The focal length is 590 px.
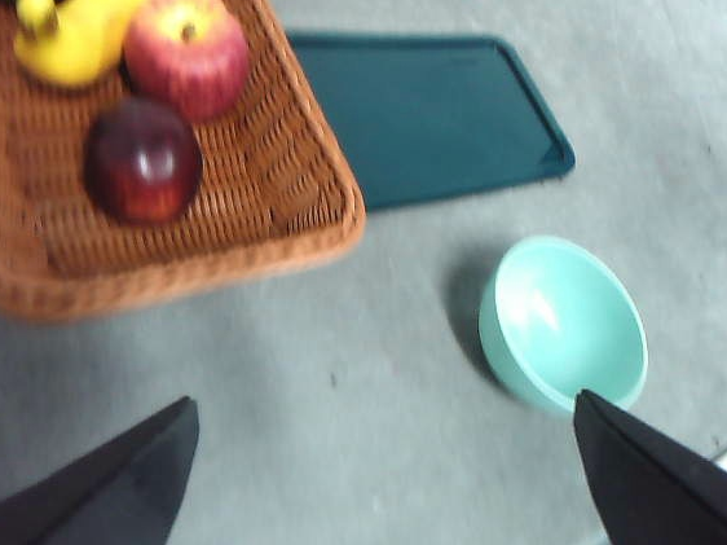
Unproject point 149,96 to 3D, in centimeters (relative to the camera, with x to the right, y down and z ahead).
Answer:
(-12.3, -10.1, 34.4)

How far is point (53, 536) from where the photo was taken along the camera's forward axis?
0.080 meters

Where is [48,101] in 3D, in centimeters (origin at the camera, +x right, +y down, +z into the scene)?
(-18.4, -10.0, 35.3)

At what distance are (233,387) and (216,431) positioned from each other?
2.5 centimetres

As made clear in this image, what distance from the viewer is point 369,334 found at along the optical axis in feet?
1.243

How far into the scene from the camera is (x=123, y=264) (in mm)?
332

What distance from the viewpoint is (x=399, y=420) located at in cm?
36.0

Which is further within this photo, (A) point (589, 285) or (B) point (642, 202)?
(B) point (642, 202)

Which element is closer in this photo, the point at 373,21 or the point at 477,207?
the point at 477,207

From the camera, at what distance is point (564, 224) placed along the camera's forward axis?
0.503 m

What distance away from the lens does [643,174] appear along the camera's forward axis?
0.583 metres

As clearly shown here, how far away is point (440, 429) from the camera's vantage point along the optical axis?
0.369 metres

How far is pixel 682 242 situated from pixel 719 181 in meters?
0.135

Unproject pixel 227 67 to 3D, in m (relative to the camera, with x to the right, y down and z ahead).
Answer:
(-0.077, -0.116, 0.338)

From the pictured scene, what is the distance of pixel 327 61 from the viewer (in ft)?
1.552

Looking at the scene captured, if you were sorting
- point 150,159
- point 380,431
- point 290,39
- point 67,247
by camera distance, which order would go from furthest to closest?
point 290,39 > point 380,431 > point 67,247 > point 150,159

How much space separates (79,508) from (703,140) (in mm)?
741

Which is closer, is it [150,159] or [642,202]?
[150,159]

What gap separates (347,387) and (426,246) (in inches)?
5.07

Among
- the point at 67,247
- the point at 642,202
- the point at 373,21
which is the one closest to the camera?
the point at 67,247

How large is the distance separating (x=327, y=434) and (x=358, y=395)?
0.102 feet

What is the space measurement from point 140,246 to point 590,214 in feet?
1.248

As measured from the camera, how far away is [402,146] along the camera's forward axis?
463 millimetres
